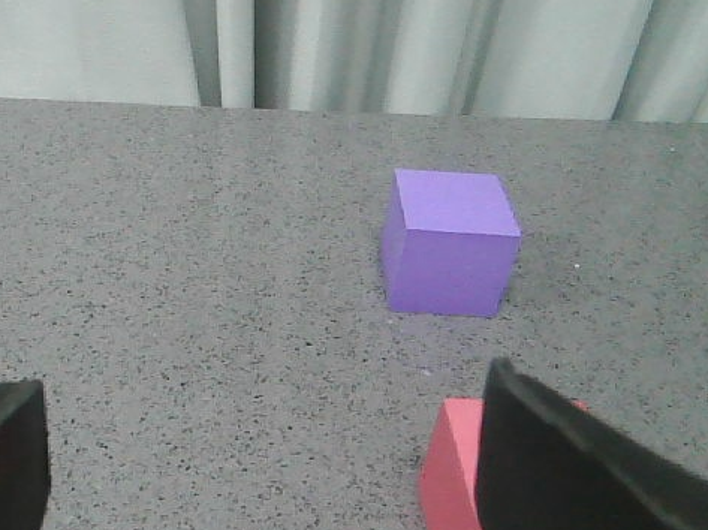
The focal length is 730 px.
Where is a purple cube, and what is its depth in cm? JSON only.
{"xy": [449, 235], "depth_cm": 38.8}
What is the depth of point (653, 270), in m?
0.465
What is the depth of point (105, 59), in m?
0.588
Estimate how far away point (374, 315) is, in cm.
42.0
